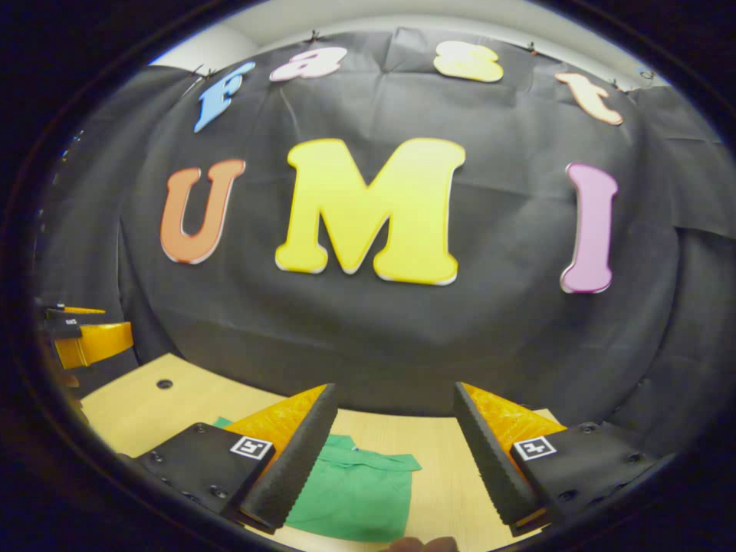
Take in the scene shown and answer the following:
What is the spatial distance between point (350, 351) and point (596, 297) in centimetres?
53.4

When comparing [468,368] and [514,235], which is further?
[468,368]

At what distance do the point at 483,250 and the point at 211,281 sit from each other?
57.5 cm

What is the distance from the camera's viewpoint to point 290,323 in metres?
0.466

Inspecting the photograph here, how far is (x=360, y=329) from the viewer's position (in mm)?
442

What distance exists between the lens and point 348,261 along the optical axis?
1.425 feet

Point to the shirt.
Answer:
[355, 491]

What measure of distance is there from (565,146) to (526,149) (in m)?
0.120

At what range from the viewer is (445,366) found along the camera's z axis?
425mm

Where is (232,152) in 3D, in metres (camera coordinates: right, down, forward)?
(-0.341, -0.339, 0.460)

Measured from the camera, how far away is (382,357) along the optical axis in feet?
1.453

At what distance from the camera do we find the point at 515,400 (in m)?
0.413

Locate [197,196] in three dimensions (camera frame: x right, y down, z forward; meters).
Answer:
(-0.434, -0.224, 0.472)

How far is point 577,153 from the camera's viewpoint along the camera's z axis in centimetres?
32.0

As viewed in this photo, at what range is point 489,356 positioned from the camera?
40.7 cm

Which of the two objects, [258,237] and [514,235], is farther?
[258,237]

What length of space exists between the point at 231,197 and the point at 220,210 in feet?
0.138
